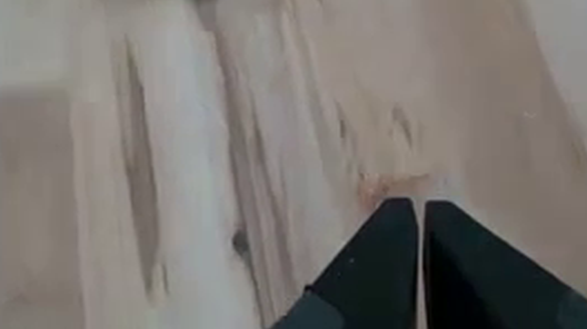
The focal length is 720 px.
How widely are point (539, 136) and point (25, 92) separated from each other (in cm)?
18.7

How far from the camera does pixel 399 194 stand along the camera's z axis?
0.835 ft

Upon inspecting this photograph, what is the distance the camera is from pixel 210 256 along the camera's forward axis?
0.24 m

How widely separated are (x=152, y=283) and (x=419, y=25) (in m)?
0.14

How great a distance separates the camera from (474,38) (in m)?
0.28

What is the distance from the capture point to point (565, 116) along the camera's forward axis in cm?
27.3

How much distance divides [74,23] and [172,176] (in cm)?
7.3

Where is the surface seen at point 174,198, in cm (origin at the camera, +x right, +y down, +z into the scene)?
(-3.9, 1.1, 24.8)

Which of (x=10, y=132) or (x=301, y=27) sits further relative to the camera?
(x=301, y=27)

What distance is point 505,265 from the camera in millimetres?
81

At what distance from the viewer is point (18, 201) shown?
243mm

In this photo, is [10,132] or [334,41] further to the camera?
[334,41]

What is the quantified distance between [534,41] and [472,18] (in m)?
0.03

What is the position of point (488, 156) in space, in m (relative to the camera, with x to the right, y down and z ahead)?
(0.072, -0.003, 0.263)

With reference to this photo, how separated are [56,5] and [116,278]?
4.27 inches

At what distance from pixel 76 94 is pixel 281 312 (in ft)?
0.34

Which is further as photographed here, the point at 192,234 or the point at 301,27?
the point at 301,27

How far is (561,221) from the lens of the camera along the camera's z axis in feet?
0.84

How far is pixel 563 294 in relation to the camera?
0.07 metres

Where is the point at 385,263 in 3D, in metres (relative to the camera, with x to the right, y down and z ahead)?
(0.011, 0.011, 0.082)

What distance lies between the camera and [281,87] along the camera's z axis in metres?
0.27
